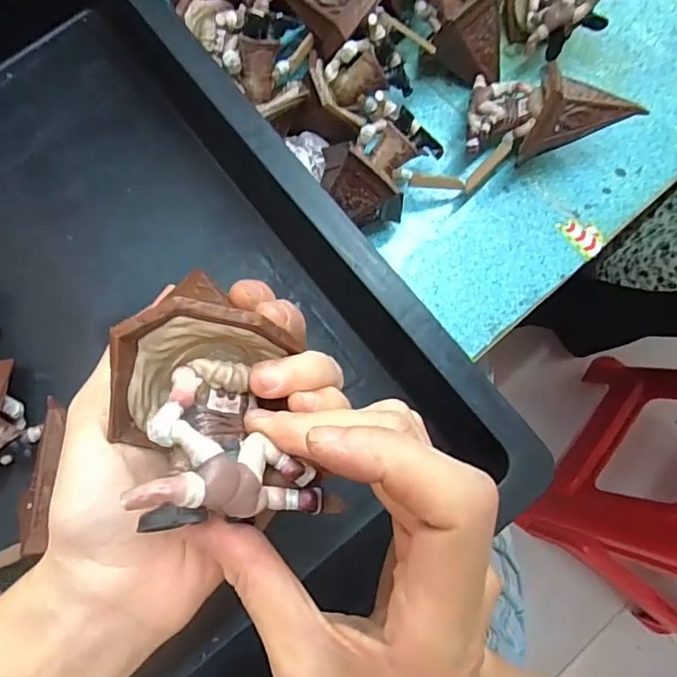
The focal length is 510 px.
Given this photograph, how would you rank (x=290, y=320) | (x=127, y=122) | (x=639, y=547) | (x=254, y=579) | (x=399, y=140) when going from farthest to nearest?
(x=639, y=547) > (x=127, y=122) > (x=399, y=140) > (x=290, y=320) > (x=254, y=579)

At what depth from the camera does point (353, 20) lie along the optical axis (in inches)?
12.30

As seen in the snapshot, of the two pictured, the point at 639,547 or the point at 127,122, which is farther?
the point at 639,547

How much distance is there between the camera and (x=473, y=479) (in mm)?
127

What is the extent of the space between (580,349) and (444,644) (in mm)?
965

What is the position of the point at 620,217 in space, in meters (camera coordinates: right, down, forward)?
(0.199, -0.086, 0.371)

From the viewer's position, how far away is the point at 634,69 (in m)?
0.387

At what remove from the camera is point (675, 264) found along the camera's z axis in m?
0.418

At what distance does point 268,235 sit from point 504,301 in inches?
6.65

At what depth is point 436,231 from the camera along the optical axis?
1.183ft

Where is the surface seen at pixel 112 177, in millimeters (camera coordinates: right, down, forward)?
(-158, -113, 348)

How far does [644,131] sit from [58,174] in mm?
420

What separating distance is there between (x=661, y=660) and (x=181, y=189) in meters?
1.161

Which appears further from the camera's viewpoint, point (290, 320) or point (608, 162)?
point (608, 162)

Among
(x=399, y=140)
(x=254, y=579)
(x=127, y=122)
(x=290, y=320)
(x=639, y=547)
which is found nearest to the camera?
(x=254, y=579)

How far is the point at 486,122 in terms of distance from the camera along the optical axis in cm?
33.6

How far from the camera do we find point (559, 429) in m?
1.043

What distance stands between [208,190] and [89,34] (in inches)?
5.96

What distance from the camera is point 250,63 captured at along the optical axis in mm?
290

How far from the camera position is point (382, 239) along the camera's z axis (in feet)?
1.180

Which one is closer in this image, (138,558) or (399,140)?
(138,558)

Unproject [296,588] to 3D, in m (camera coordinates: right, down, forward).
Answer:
(-0.013, 0.077, 0.159)

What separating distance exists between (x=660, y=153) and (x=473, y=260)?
16.1 cm
